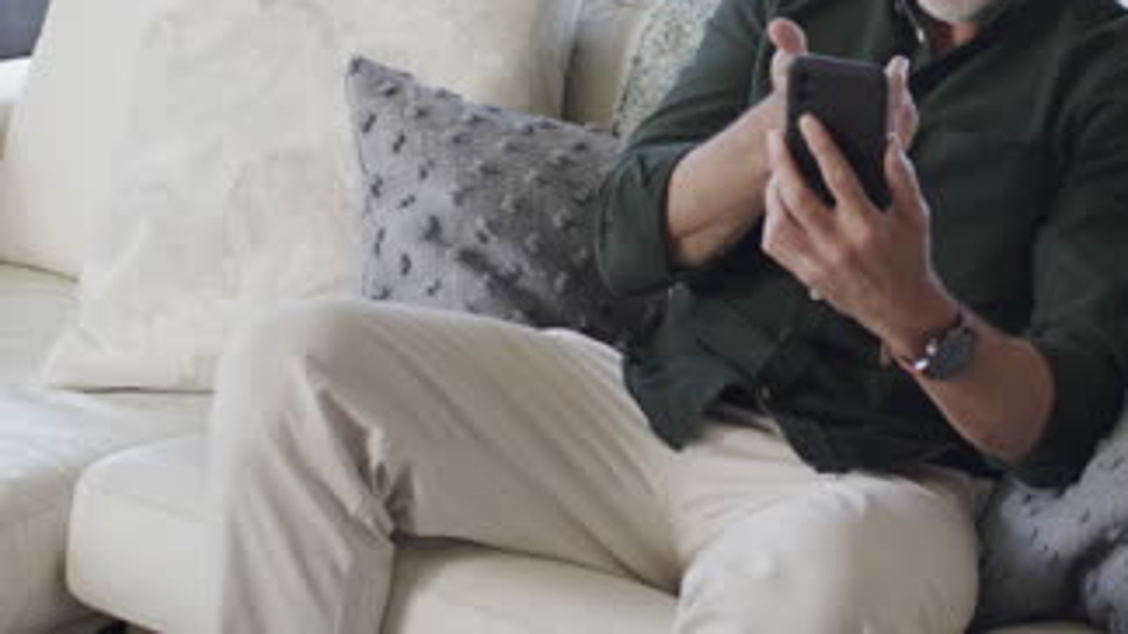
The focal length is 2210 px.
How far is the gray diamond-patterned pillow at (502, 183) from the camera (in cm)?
206.2
